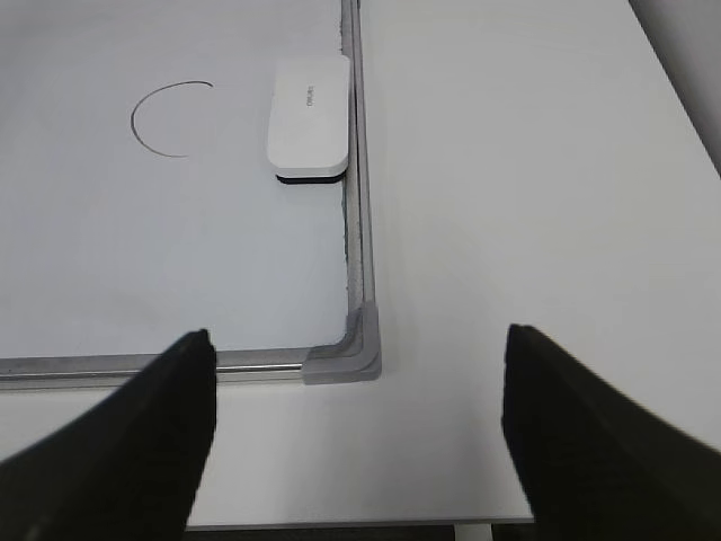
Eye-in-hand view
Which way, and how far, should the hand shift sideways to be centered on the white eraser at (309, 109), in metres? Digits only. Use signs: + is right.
-0.031
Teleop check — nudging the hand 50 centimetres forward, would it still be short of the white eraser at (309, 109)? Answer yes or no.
no
